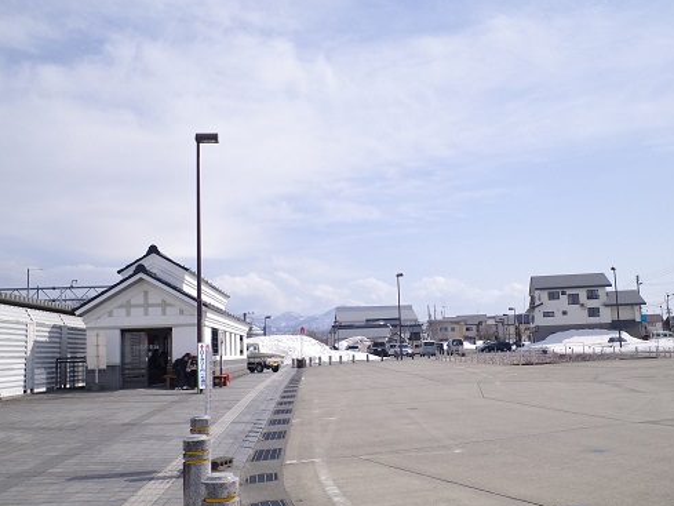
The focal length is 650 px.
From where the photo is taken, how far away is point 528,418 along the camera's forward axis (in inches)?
561

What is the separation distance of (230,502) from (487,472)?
193 inches

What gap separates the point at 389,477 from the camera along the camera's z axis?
885cm

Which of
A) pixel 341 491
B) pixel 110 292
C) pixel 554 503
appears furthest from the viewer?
pixel 110 292

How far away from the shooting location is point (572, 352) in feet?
175

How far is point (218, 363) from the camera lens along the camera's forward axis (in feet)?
105

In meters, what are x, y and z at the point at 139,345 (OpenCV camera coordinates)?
(-9.40, 4.44, 31.56)

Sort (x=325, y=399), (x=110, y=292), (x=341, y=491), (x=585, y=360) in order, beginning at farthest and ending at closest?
(x=585, y=360) > (x=110, y=292) > (x=325, y=399) > (x=341, y=491)

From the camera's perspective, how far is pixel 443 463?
9.62 meters

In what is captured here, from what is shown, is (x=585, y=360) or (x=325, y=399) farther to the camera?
(x=585, y=360)

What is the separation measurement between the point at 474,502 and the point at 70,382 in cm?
2523

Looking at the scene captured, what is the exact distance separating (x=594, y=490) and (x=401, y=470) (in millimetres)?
2809

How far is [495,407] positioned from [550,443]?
6.11 m

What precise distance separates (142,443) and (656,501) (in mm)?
9620

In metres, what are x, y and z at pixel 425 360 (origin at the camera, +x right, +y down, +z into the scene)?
(7.81, 9.52, 56.84)

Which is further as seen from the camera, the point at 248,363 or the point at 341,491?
the point at 248,363

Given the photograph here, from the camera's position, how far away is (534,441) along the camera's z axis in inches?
435

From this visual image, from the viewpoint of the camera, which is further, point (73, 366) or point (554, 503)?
point (73, 366)

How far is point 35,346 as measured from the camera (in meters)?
25.7

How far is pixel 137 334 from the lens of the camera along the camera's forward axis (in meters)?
31.4

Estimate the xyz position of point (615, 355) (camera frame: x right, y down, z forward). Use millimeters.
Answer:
(20326, 7463, 46212)

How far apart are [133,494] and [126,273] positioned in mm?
30189

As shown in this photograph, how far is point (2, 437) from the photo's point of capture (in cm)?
1398
